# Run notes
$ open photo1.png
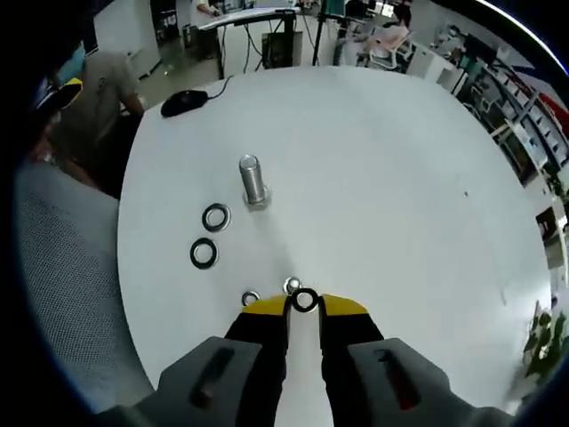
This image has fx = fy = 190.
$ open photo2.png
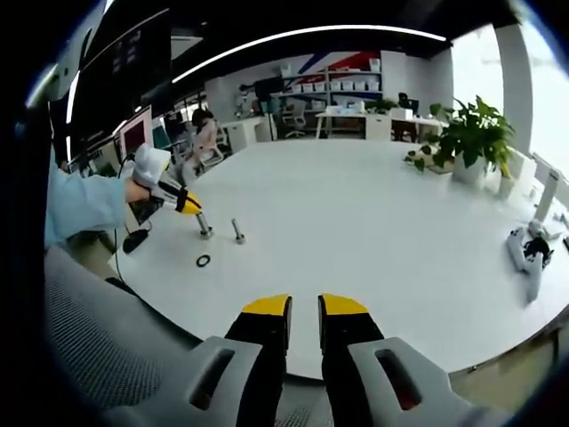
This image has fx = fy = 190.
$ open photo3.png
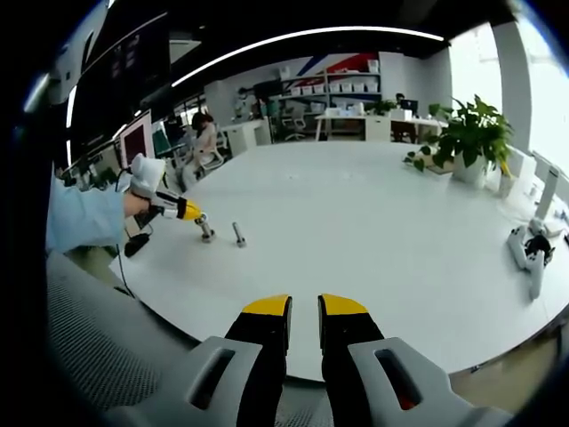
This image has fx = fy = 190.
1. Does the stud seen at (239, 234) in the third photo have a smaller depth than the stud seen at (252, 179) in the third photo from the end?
nope
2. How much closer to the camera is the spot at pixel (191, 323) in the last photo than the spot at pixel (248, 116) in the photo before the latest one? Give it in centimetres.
432.5 centimeters
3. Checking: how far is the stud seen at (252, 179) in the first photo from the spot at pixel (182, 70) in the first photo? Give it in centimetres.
322.5 centimeters
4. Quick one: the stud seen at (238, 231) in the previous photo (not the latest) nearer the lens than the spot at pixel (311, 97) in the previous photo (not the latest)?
yep
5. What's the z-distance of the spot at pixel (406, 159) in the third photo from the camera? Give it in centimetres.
65.1 centimeters
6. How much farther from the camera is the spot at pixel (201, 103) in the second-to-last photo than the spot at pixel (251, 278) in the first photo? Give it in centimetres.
497.1 centimeters
